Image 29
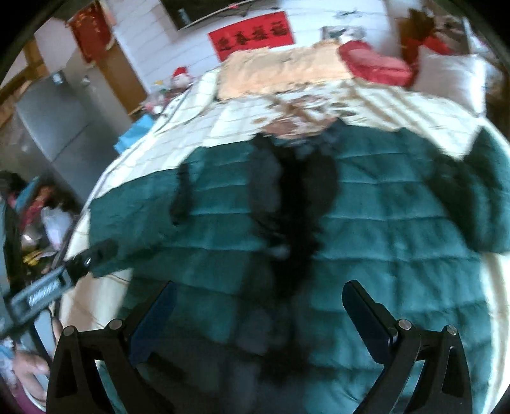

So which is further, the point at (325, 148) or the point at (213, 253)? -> The point at (325, 148)
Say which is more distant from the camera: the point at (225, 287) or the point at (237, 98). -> The point at (237, 98)
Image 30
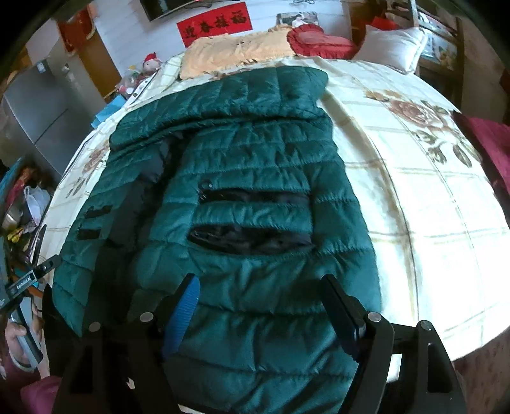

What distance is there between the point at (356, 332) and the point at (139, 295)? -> About 16.5 cm
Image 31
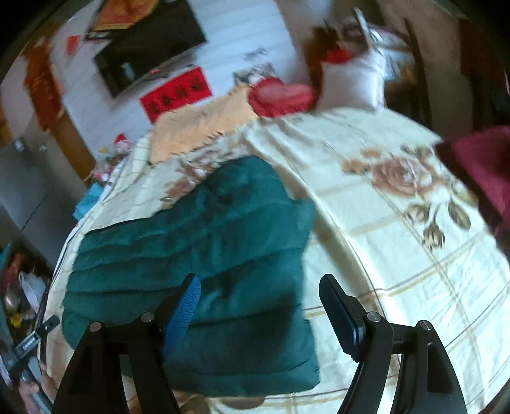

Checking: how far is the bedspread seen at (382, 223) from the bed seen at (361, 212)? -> About 3.7 cm
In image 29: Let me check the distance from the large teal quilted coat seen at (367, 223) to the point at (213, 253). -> About 16.2 cm
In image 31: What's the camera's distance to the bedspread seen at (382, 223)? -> About 23.5 cm
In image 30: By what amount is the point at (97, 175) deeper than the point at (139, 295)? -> About 23.2 cm
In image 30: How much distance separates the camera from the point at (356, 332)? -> About 6.3 cm
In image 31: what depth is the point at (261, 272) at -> About 15.0 cm
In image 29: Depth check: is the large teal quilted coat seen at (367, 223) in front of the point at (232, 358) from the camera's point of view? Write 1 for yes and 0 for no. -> 0
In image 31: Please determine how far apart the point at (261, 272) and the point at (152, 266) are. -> About 13.2 cm
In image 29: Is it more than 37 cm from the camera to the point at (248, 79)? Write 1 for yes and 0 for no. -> 1
